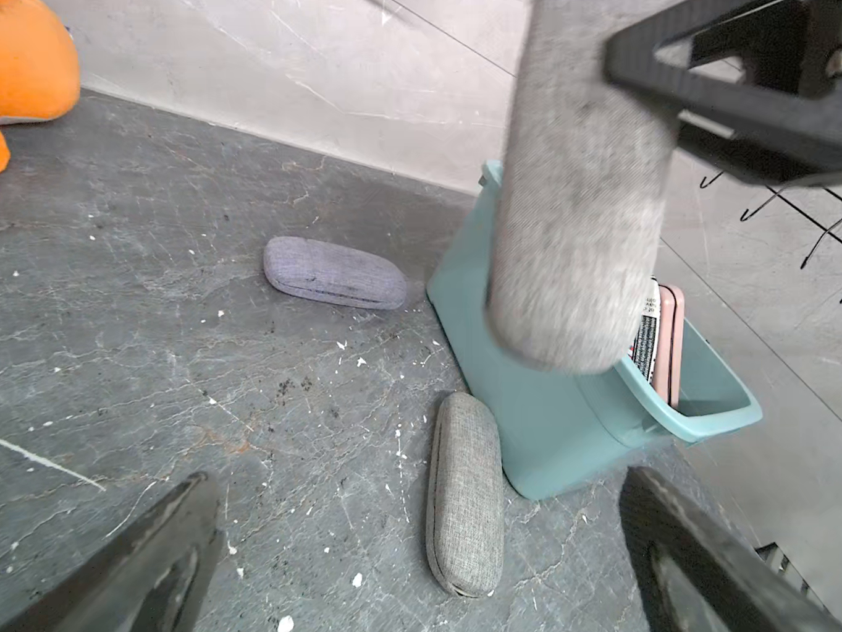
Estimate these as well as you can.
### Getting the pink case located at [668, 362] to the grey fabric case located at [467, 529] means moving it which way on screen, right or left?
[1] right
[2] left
2

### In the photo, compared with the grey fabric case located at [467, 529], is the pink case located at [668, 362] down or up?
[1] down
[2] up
2

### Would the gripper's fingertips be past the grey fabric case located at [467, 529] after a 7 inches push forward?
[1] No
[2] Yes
2

